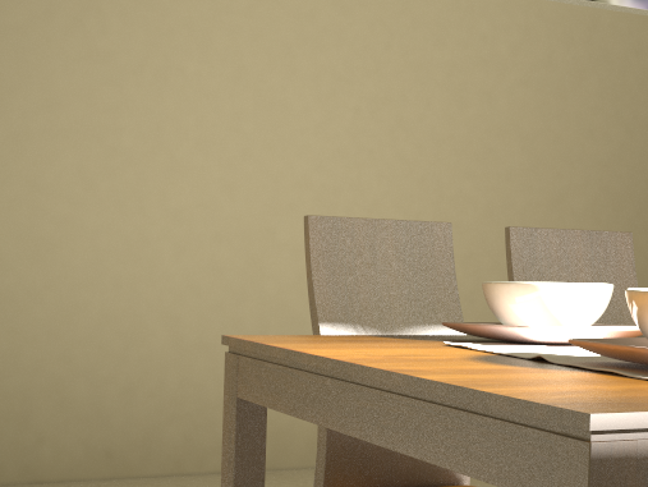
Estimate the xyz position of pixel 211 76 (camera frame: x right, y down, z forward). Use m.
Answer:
(-0.47, -0.70, 4.76)

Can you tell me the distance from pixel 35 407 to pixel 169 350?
1.93 feet

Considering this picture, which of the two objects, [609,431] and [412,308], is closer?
[609,431]

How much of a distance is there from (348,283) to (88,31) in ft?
8.59

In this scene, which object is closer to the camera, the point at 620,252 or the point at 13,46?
the point at 620,252

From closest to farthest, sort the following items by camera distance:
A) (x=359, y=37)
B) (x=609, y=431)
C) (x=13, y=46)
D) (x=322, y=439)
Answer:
1. (x=609, y=431)
2. (x=322, y=439)
3. (x=13, y=46)
4. (x=359, y=37)

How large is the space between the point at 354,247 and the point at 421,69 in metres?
3.02

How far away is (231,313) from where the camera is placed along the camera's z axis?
15.8ft

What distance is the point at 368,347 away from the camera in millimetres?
1838

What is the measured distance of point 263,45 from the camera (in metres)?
4.87

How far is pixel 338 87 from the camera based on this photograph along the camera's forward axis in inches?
198

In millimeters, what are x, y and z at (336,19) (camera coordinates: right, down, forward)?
(55, -983, 5017)

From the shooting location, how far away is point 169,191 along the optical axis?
4.68 metres

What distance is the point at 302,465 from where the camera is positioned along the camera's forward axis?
4951 millimetres

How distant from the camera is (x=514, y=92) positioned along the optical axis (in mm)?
5434

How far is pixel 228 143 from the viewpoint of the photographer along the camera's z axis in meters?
4.80

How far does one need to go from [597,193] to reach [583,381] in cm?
439

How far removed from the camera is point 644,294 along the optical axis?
1.53 meters

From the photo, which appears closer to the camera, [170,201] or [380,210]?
[170,201]

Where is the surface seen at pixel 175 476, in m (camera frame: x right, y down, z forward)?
(-0.62, 0.97, 4.70)

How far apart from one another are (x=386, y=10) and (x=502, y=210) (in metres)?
1.09

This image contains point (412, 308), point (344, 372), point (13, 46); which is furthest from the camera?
point (13, 46)

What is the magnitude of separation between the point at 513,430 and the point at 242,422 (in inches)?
31.8
